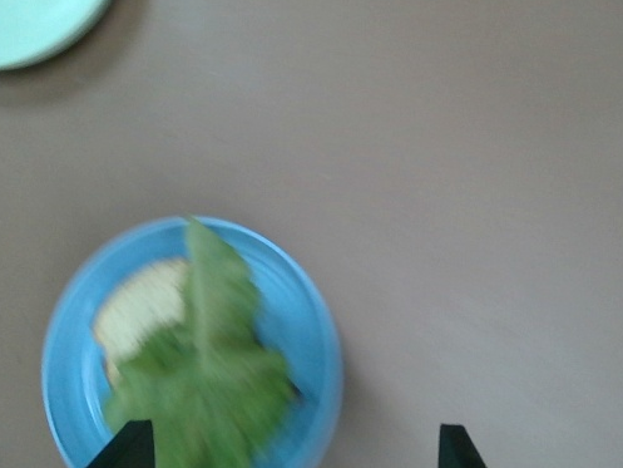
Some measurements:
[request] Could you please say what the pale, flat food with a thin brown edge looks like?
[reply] A slice of bread
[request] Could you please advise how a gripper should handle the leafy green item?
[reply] Grip it lightly and lift it slowly so that it doesn't tear or get crushed.
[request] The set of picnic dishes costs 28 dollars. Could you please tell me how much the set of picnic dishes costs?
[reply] The set of picnic dishes costs 28 dollars.
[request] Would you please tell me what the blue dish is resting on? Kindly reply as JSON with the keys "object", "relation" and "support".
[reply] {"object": "blue dish", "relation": "on", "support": "greyish-brown surface"}
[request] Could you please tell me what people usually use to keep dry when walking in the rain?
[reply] An umbrella or raincoat
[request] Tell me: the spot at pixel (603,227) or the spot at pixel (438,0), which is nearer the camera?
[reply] the spot at pixel (603,227)
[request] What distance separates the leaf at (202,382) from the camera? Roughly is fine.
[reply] 30 centimeters
